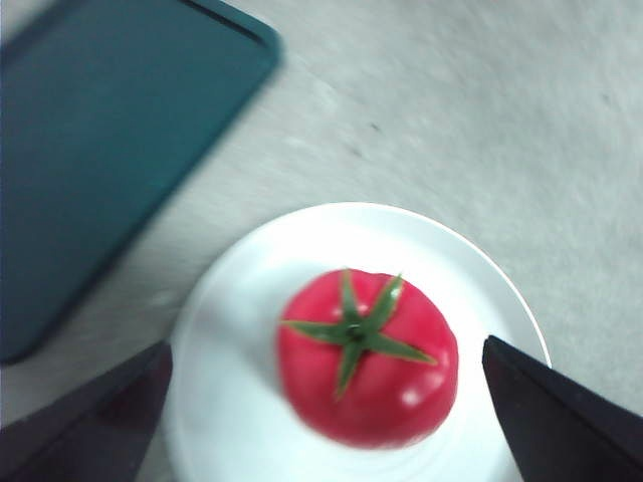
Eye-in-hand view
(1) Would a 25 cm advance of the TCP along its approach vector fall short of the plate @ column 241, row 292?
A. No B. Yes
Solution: A
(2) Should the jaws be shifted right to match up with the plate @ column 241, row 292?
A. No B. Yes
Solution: A
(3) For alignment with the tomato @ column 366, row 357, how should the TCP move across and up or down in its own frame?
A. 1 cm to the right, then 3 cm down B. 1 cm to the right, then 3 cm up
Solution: A
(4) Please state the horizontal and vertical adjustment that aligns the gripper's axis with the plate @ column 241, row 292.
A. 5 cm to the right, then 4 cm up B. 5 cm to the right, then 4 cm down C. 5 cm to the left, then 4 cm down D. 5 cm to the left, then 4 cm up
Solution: C
